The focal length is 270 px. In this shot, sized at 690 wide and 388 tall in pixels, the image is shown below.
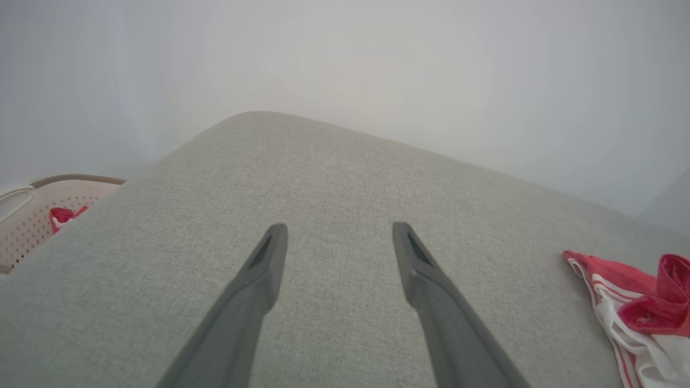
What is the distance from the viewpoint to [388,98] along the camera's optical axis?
1.880 feet

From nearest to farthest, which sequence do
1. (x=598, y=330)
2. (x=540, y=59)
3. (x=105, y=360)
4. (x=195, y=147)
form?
(x=105, y=360) → (x=598, y=330) → (x=195, y=147) → (x=540, y=59)

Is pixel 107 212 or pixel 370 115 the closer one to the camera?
pixel 107 212

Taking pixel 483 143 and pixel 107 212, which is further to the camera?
pixel 483 143

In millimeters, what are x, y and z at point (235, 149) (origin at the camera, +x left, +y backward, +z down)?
(135, -339, -46)

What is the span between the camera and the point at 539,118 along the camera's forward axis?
0.546m

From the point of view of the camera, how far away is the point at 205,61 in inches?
22.96

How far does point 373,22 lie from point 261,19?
8.92 inches

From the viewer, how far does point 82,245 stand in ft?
0.643

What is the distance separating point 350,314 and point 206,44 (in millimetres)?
623

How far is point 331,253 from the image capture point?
230mm

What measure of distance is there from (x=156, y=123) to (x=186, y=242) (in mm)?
626

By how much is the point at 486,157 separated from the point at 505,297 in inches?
18.49

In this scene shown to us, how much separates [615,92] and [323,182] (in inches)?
25.19

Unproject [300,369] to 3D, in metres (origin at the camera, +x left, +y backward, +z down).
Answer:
(0.025, -0.163, 0.119)

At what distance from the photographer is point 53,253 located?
0.186m

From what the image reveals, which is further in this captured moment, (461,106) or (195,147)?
(461,106)

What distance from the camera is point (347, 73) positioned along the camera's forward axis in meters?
0.556

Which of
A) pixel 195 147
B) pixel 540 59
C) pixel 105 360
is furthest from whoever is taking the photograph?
pixel 540 59

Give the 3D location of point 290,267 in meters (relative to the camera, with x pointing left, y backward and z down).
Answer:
(0.040, -0.212, 0.068)

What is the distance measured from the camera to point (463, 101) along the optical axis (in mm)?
552

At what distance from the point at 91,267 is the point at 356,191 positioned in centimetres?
23.9

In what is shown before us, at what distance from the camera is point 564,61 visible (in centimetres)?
48.1
